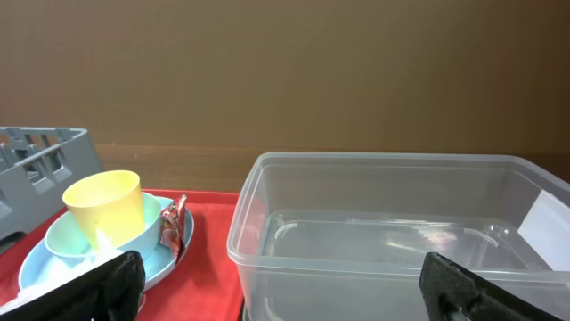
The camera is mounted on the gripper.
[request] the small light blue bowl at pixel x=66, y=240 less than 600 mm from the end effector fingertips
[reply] yes
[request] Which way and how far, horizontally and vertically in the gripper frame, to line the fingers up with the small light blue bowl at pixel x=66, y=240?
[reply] left by 241 mm / down by 142 mm
